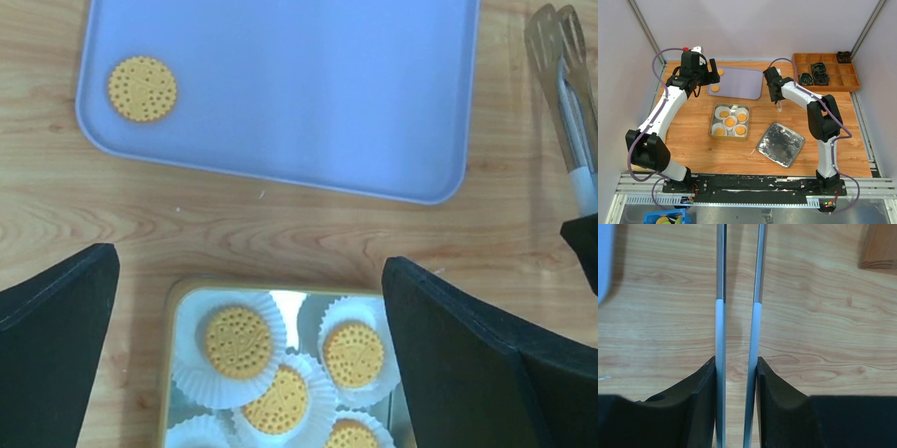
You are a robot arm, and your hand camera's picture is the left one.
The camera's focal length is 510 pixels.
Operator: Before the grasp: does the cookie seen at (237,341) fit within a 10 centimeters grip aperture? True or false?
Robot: true
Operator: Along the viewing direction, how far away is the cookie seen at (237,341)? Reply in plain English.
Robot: The distance between the lens and the cookie seen at (237,341) is 13.7 inches.
